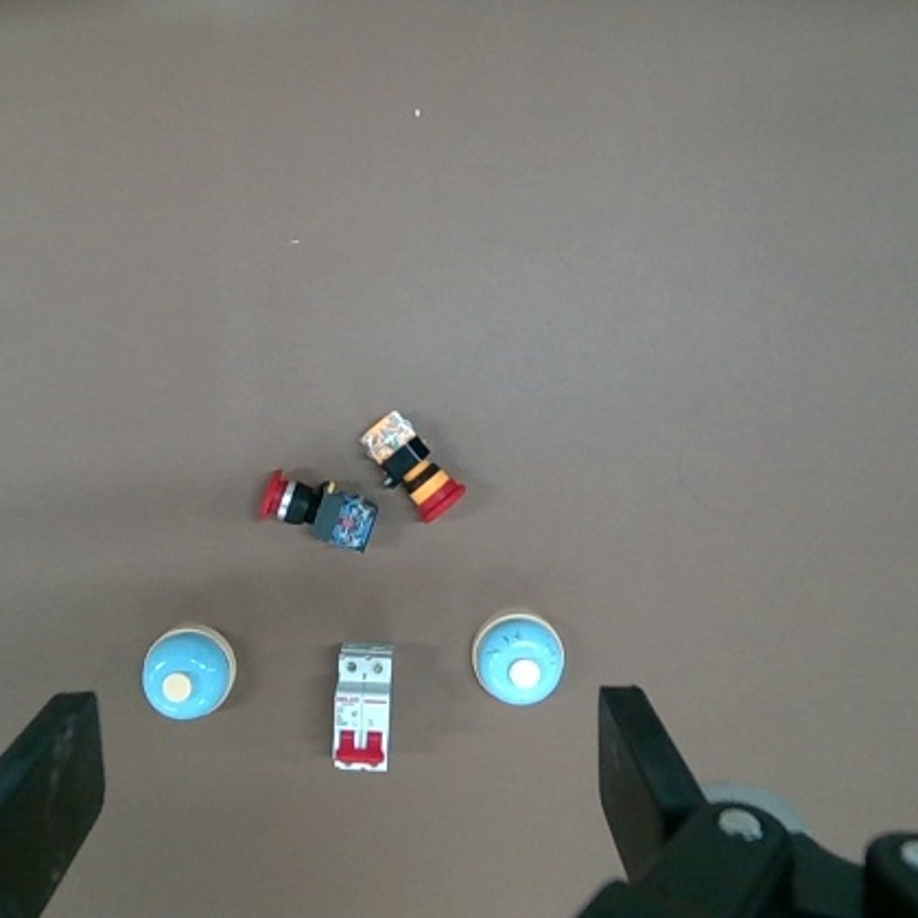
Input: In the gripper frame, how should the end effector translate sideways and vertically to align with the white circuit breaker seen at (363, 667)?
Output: Left 1.3 cm, then down 16.8 cm.
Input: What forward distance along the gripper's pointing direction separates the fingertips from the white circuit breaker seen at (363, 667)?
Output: Approx. 38.7 cm.
